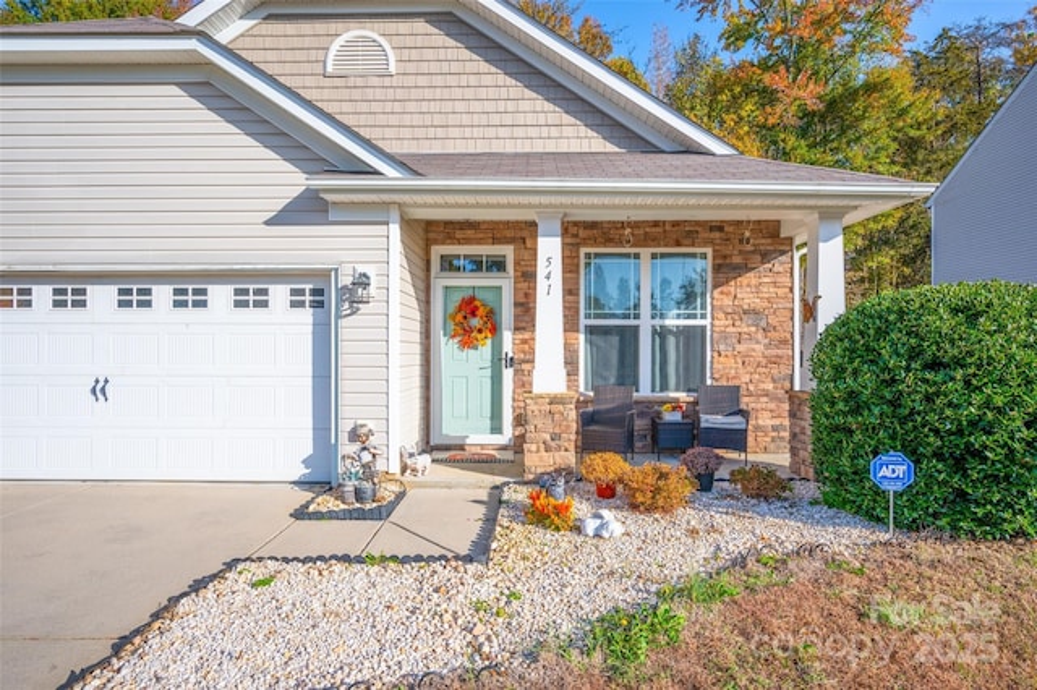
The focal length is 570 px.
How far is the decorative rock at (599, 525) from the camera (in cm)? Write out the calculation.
Opposite edges: (579, 527), (623, 527)
True size ≈ 31.9 cm
Apparent size = 623 - 579 = 44 px
Distance from the camera = focal length * true size / apparent size = 570 * 31.9 / 44 = 413.2 cm
